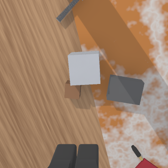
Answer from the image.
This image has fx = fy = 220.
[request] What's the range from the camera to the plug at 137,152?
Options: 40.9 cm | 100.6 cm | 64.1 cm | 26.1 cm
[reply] 40.9 cm
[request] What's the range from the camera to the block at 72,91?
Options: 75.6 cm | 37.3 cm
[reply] 37.3 cm
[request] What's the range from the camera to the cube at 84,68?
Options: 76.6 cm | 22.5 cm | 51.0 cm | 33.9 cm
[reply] 33.9 cm
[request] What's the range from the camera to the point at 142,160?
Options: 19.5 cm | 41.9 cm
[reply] 41.9 cm
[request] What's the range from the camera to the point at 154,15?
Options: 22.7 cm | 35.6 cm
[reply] 35.6 cm
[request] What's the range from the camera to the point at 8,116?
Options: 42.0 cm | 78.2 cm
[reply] 42.0 cm
